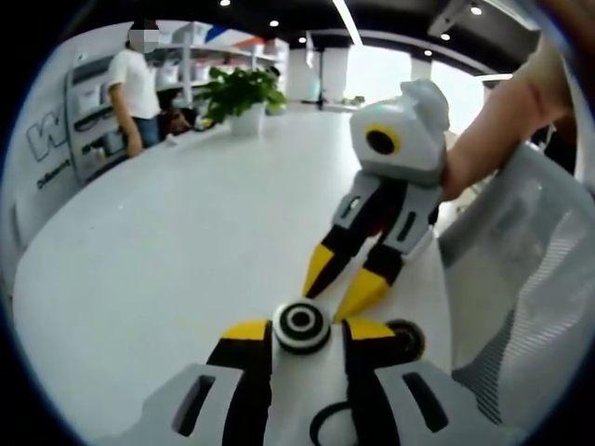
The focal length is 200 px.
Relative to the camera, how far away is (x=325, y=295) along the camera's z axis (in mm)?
170

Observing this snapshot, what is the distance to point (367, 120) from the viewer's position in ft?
0.390

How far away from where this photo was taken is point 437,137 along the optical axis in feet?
0.359

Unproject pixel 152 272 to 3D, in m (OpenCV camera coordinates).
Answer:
(-0.175, 0.051, 0.176)

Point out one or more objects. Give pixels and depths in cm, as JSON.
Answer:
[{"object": "wheel", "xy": [301, 324], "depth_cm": 12.7}]

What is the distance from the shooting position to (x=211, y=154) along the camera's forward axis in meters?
0.515

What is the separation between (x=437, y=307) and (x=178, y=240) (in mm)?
310

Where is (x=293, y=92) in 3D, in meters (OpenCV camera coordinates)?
(-0.247, -3.367, 4.053)

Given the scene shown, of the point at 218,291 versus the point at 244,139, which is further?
the point at 244,139

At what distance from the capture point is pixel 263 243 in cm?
22.2

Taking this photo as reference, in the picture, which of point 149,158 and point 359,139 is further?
point 149,158

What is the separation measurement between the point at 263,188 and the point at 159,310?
0.822ft

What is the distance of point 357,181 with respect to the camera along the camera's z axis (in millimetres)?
179

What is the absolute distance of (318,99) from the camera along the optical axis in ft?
5.712

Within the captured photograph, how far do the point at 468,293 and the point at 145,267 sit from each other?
0.392m

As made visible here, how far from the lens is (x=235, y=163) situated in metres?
0.436

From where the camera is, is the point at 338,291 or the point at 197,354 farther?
the point at 338,291

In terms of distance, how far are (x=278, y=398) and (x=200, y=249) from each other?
0.179 m
